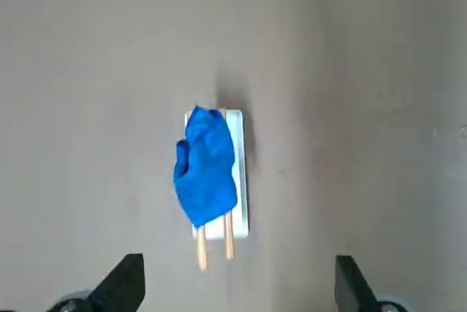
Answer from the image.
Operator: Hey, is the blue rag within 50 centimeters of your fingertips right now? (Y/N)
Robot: Y.
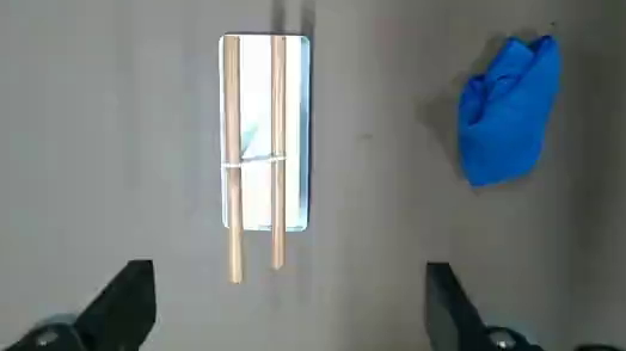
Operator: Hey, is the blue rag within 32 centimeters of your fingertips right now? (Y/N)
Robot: N.
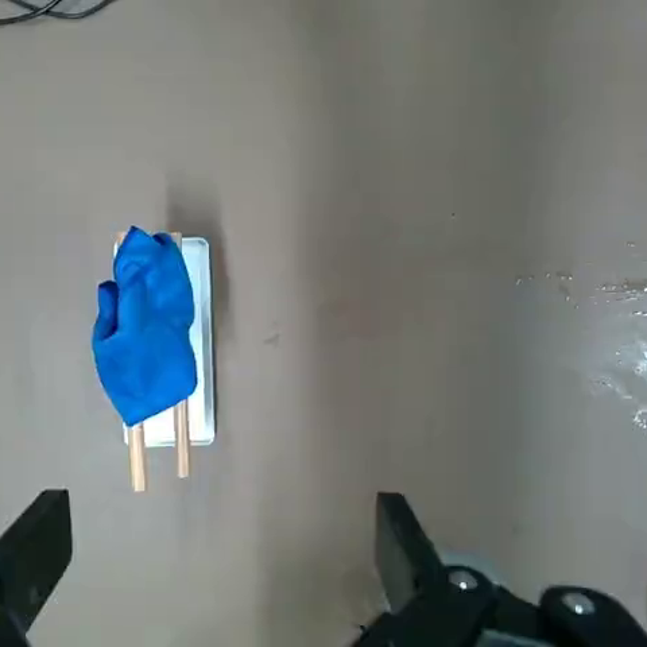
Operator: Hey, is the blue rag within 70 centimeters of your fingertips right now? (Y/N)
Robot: Y.
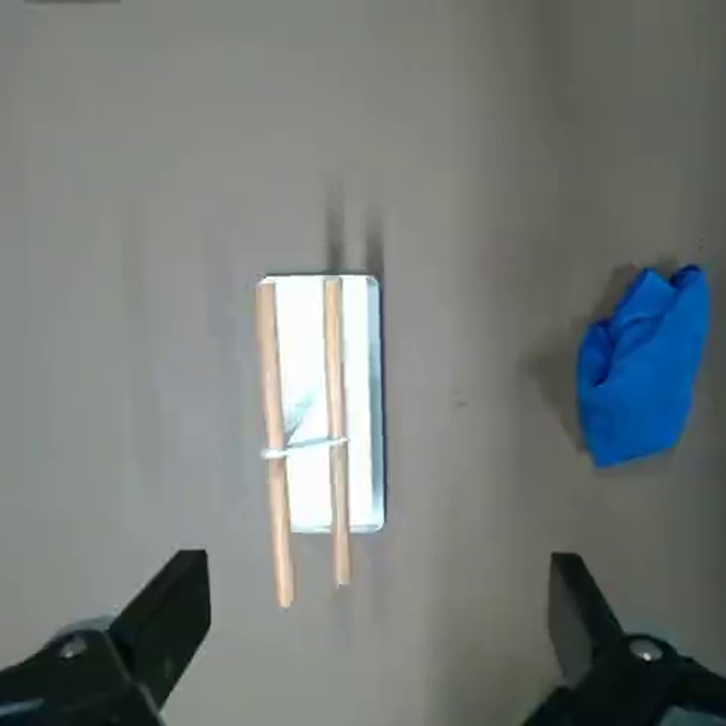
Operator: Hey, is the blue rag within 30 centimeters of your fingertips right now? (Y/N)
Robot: N.
